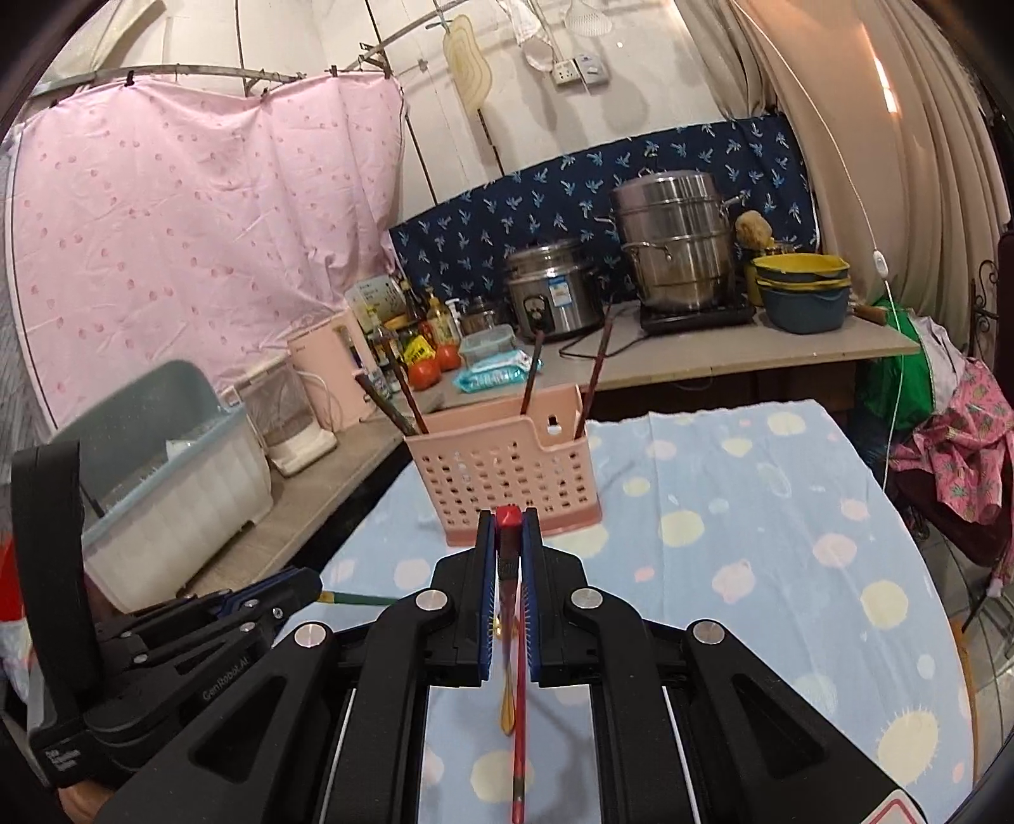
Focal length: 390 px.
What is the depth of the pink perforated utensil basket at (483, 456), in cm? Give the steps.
True size ≈ 17.9 cm
Opposite edges: (426, 486), (589, 453)
Size in the image = sqrt((589 - 426)^2 + (486 - 453)^2) = 166 px
Depth = focal length * true size / size in the image = 390 * 17.9 / 166 = 42.1 cm
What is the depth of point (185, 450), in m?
0.42
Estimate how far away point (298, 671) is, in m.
0.05
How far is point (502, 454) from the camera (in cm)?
39.1
